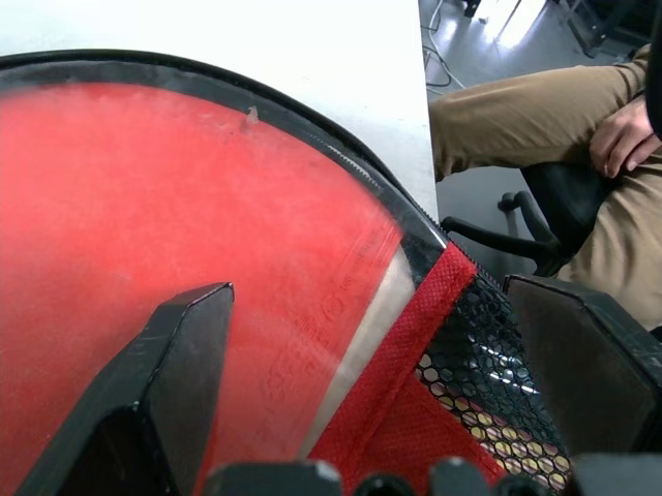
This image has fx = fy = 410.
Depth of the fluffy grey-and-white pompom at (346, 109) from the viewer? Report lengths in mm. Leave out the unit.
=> no fluffy grey-and-white pompom visible
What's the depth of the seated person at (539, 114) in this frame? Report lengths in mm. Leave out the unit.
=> 717
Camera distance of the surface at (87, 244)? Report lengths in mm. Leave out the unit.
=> 116
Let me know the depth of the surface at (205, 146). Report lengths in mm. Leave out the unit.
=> 138
